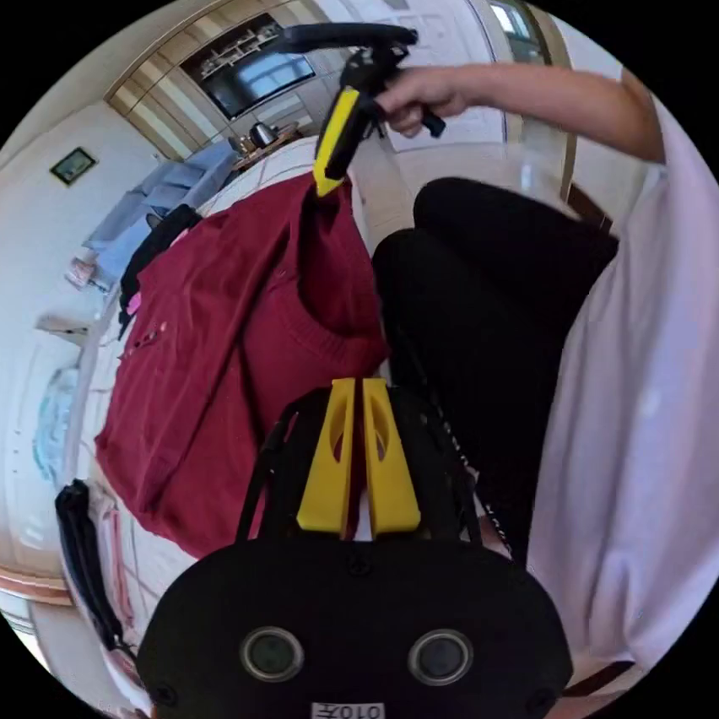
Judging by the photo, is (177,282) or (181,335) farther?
(177,282)

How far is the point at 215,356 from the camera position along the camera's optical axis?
22.7 centimetres

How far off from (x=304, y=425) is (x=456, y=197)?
0.38 metres

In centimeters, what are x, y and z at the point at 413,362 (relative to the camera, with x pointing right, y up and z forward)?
(6.8, -0.3, 29.1)

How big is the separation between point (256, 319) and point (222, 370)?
6.6 cm

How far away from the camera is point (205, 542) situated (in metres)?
0.14

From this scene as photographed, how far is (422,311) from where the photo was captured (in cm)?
27.9

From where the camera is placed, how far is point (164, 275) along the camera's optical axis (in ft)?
1.37

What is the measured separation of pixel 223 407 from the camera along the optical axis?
205mm

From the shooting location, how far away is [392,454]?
7.9 cm

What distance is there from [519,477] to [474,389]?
3.74 inches

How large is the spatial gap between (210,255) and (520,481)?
1.649ft

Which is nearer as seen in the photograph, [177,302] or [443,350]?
[443,350]

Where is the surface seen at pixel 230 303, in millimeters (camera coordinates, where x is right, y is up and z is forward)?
(-153, 70, 255)

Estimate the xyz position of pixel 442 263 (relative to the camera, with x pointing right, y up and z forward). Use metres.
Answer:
(0.105, 0.122, 0.278)

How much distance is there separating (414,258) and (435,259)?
3.0cm

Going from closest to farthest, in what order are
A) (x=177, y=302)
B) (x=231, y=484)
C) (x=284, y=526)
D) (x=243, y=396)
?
(x=284, y=526)
(x=231, y=484)
(x=243, y=396)
(x=177, y=302)

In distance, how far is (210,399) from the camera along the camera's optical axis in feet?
0.70

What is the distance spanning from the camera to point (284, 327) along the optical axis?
0.732 feet

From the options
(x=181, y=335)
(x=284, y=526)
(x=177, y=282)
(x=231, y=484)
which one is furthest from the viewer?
(x=177, y=282)

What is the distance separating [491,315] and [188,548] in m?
0.39

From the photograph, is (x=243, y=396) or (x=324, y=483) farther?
(x=243, y=396)

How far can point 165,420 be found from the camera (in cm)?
20.1
